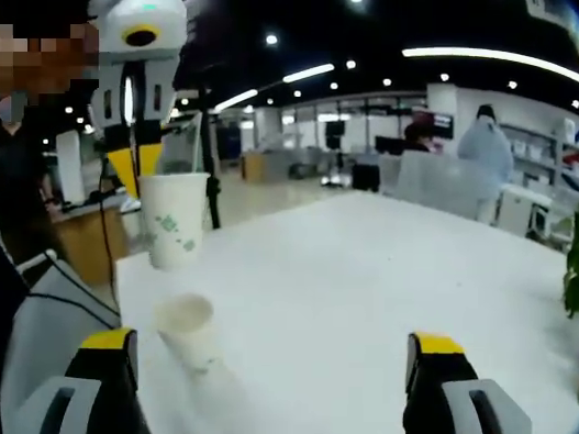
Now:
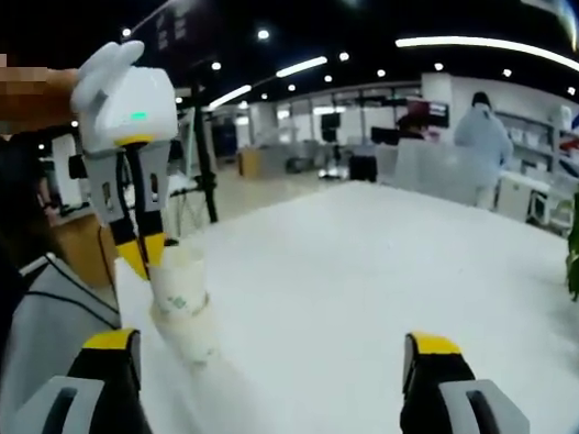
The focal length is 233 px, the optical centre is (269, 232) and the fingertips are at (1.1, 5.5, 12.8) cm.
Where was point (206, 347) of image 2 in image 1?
[207, 355]
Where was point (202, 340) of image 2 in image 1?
[204, 348]
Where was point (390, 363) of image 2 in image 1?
[393, 369]
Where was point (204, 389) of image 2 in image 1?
[205, 395]
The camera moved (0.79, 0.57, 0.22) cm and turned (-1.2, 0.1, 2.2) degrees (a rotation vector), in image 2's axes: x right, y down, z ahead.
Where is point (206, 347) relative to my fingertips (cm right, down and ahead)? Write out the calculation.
Match in image 1: (207, 355)
Lens distortion: too large to triangulate
Estimated depth ≈ 24.2 cm
Right of the camera ≈ -7.4 cm
Down from the camera ≈ 13.5 cm
Offset = (right, down, depth) − fingertips = (-7.4, 13.5, 24.2) − (1.1, 5.5, 12.8) = (-8.5, 8.0, 11.4) cm
Would closing now pinch that exact spot? no
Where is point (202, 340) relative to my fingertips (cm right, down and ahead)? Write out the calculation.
Match in image 1: (204, 348)
Lens distortion: too large to triangulate
Estimated depth ≈ 23.5 cm
Right of the camera ≈ -7.5 cm
Down from the camera ≈ 12.2 cm
Offset = (right, down, depth) − fingertips = (-7.5, 12.2, 23.5) − (1.1, 5.5, 12.8) = (-8.6, 6.7, 10.7) cm
Would closing now pinch that exact spot? no
